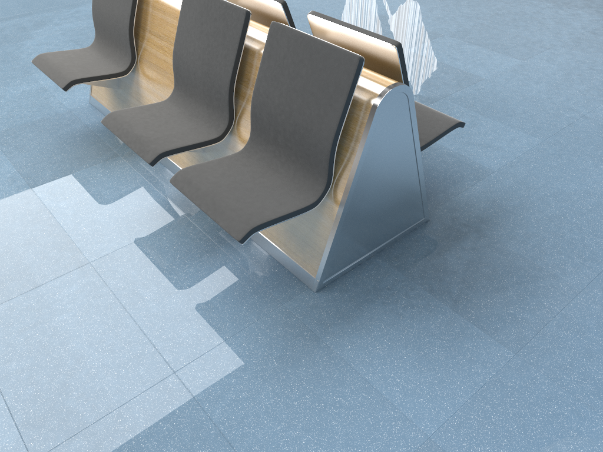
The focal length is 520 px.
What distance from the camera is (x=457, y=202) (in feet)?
8.56

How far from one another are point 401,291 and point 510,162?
1.23 meters

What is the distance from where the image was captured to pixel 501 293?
213 centimetres

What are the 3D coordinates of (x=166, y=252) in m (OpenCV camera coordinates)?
(-0.60, 0.12, 2.33)

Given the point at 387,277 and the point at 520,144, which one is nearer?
the point at 387,277

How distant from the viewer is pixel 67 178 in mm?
2790

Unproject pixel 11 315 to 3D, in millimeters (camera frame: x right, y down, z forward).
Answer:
(-1138, 352, 2050)

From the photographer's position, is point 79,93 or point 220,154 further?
point 79,93

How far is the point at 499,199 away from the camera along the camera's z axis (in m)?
2.63

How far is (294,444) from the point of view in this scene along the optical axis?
1.64 meters

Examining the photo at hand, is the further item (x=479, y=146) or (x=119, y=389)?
(x=479, y=146)

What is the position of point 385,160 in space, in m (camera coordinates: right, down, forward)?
(0.32, -0.25, 2.01)

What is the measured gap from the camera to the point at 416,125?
6.63 feet

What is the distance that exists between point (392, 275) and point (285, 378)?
675 mm

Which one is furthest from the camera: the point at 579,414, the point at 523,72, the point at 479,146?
the point at 523,72

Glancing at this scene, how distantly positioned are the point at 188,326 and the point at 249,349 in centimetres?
27

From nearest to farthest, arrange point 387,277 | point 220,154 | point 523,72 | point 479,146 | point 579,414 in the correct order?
1. point 579,414
2. point 387,277
3. point 220,154
4. point 479,146
5. point 523,72

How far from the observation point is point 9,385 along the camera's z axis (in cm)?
181

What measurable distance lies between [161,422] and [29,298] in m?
0.85

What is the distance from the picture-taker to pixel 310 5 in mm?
5077

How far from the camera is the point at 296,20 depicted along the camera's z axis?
4.73 m

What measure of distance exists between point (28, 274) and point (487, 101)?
9.51 feet

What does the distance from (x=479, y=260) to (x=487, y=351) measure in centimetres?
49
